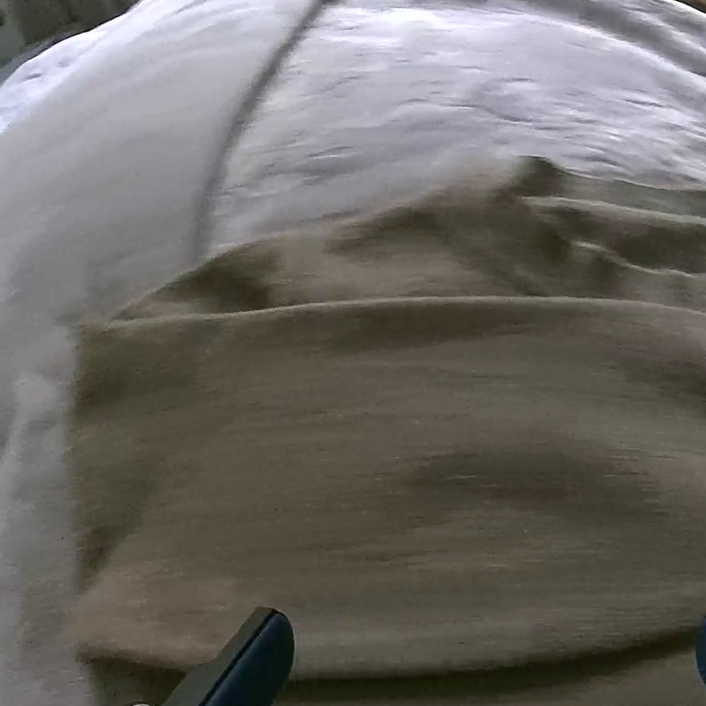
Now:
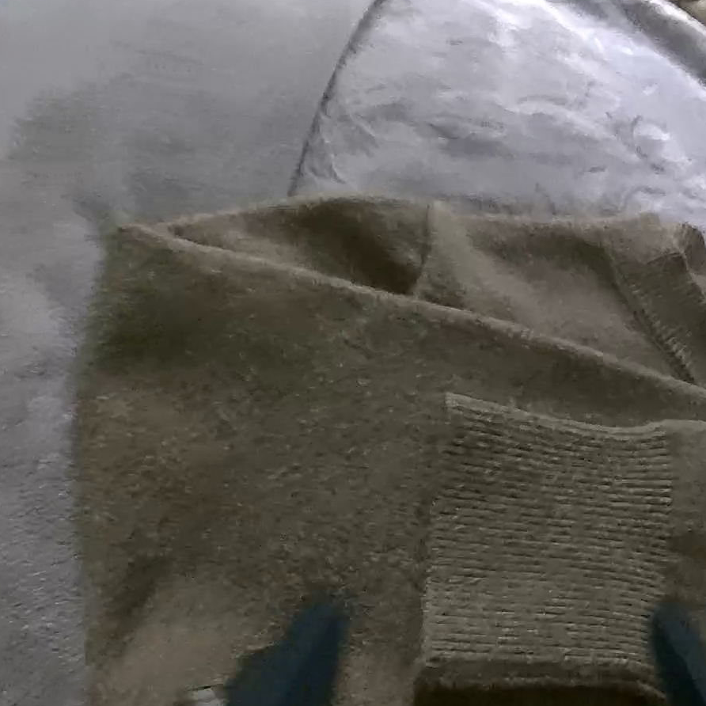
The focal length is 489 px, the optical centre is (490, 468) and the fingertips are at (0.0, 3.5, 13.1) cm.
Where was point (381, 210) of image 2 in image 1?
[242, 254]
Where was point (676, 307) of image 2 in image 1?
[515, 235]
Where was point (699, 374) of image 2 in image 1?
[549, 286]
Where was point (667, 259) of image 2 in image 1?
[495, 196]
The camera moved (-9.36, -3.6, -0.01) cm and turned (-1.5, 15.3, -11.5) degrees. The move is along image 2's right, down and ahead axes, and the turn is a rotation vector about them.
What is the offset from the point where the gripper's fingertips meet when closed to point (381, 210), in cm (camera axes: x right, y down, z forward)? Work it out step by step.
In image 1: (242, 254)
Lens distortion: too large to triangulate
Depth by eye ≈ 14.7 cm
Right of the camera ≈ -3.7 cm
Down from the camera ≈ -8.8 cm
Offset = (right, down, depth) - fingertips = (-3.7, -8.8, 14.7) - (0.0, 3.5, 13.1) = (-3.7, -12.3, 1.6) cm
Between the fingers? no
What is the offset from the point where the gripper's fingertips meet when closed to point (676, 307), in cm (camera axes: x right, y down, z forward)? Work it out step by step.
In image 1: (515, 235)
Lens distortion: noticeable, but triangulation still works here
With the camera's turn undone = (515, 235) rotated by (1.5, -15.3, 11.5) degrees = (432, 213)
Disparity in x = 432 - 676 = -244 px
Pixels from centre = 432 - 490 = -58 px
Depth = (focal length * move right - pixels from centre * move ahead) / disparity = (489 * (-9.36) - (-58) * (-0.01)) / (-244) = (-4577.04 - 0.58) / (-244) = -4577.62 / (-244) = 18.8 cm
Right of the camera ≈ 7.9 cm
Down from the camera ≈ -6.8 cm
Offset = (right, down, depth) - fingertips = (7.9, -6.8, 18.8) - (0.0, 3.5, 13.1) = (7.9, -10.3, 5.7) cm
Between the fingers? no
